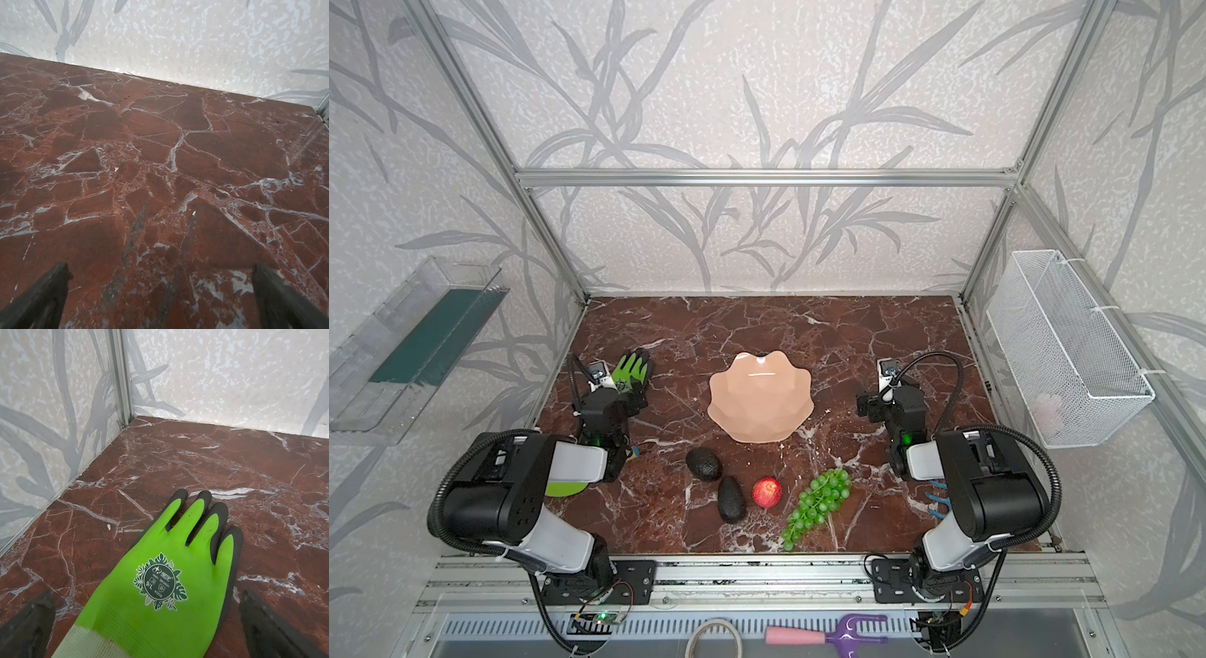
Does the green glove seen at (169,573) lie on the left-hand or right-hand side of the gripper? Answer in a sentence. -> Relative to the gripper, the green glove seen at (169,573) is on the right.
Is the green glove seen at (169,573) still farther away than 3 cm along the line the tool tip is pointing? -> Yes
